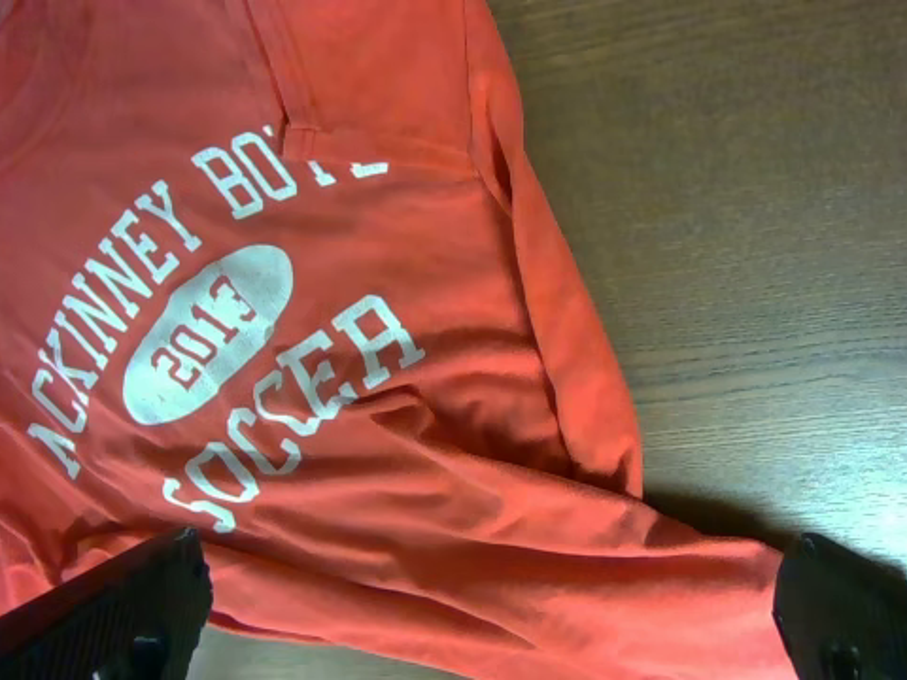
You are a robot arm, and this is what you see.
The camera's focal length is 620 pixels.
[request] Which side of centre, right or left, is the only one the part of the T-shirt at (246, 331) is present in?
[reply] left
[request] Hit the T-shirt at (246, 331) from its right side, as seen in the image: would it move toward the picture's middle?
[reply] no
